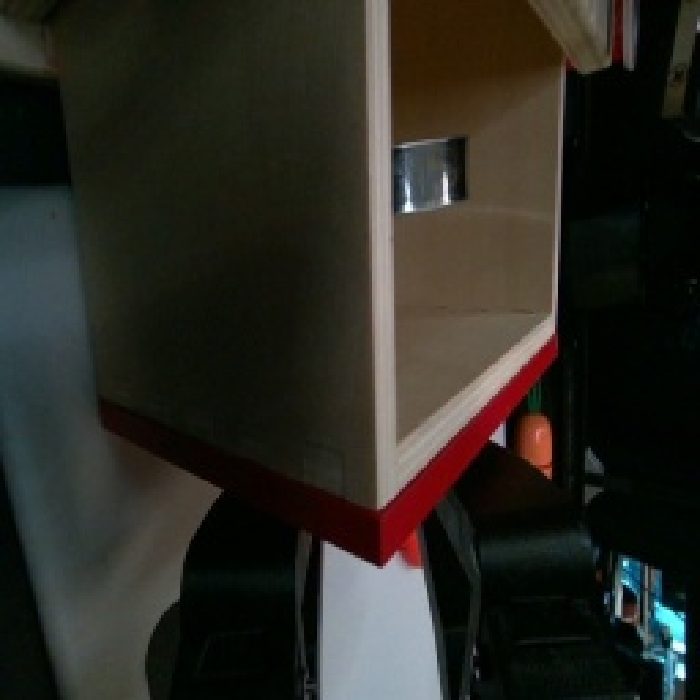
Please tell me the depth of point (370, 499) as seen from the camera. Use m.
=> ~0.065 m
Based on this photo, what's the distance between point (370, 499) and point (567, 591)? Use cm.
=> ~3.7 cm
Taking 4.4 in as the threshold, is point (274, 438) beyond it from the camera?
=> no
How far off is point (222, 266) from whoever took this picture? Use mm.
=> ~76 mm
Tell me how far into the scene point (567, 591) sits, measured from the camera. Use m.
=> ~0.072 m
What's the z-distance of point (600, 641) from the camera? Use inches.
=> ~2.7 in
